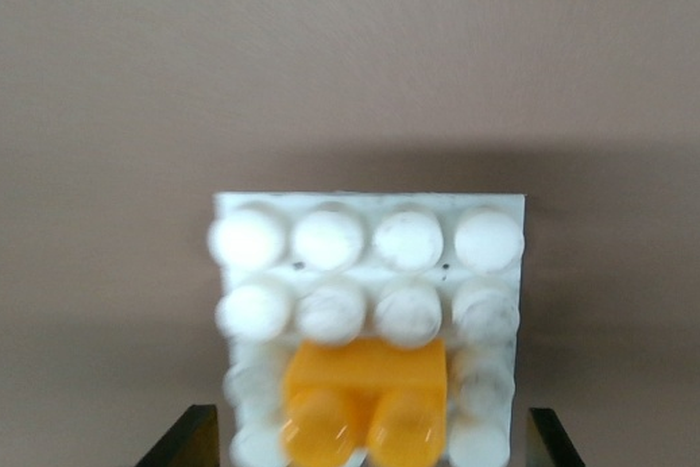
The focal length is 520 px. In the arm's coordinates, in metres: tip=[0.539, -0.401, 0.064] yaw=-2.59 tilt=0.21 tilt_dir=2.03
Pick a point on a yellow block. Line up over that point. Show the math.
Yellow block: pixel (366, 412)
Spot straight below the gripper: (379, 377)
Error right in the picture ≈ -0.005 m
Error up in the picture ≈ -0.011 m
Picture right, in the arm's axes = (cos(yaw), sin(yaw)) = (cos(-2.59), sin(-2.59)) = (-0.852, -0.524)
Picture up, in the arm's axes = (-sin(yaw), cos(yaw)) = (0.524, -0.852)
Move = error right * picture right + error up * picture up = -0.005 * (-0.852, -0.524) + (-0.011) * (0.524, -0.852) = (-0.002, 0.012) m
Target = tip + move = (0.539, -0.401) + (-0.002, 0.012) = (0.537, -0.389) m
Distance to move = sqrt((-0.002)^2 + 0.012^2) = 0.012 m
Lined up before moving (within 0.02 m)? 0.012 < 0.02, so yes
